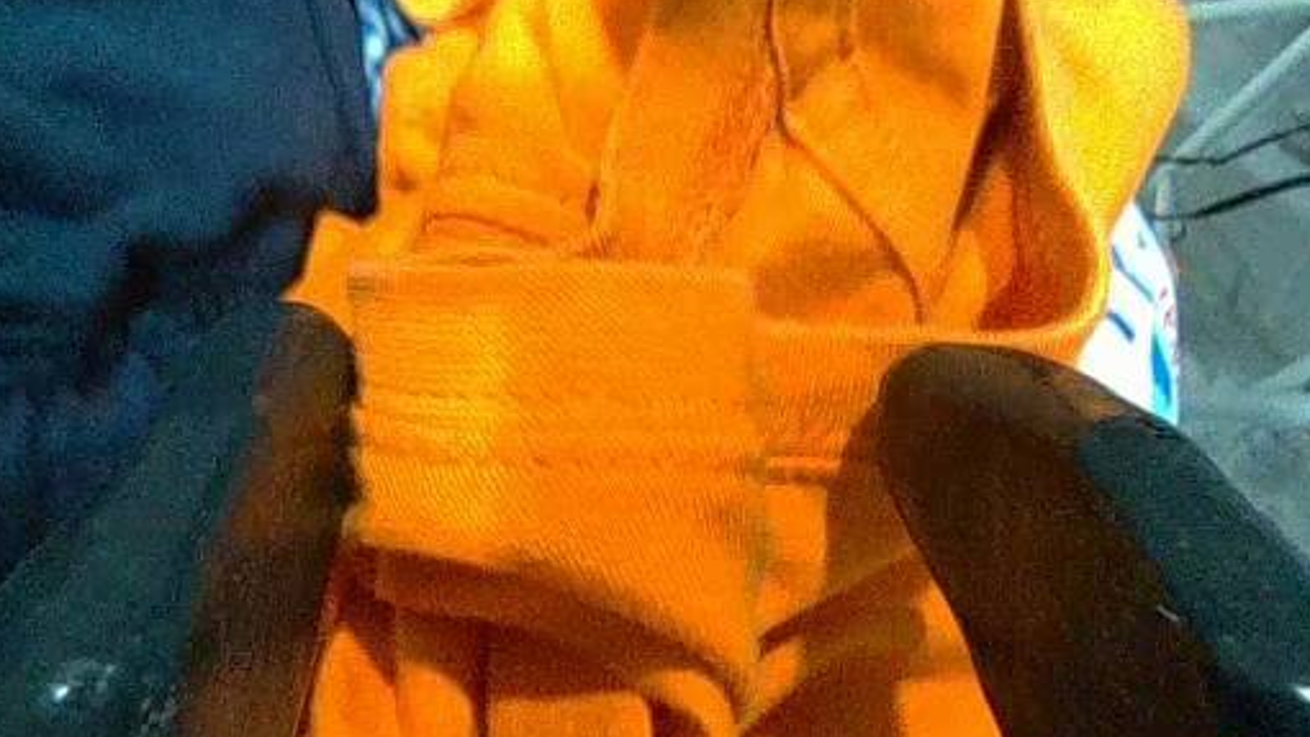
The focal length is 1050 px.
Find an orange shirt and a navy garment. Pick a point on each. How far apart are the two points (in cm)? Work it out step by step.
Orange shirt: at (802, 93), depth ≈ 11.4 cm
Navy garment: at (55, 114), depth ≈ 12.0 cm
Offset across the image ≈ 8.5 cm
Depth offset = 12.0 − 11.4 = 0.6 cm
Total distance = √(offset across the image² + depth offset²) = √(8.5² + 0.6²) = 8.5 cm
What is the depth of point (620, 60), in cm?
12.1
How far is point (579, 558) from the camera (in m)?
0.088
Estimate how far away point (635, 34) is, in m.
0.120
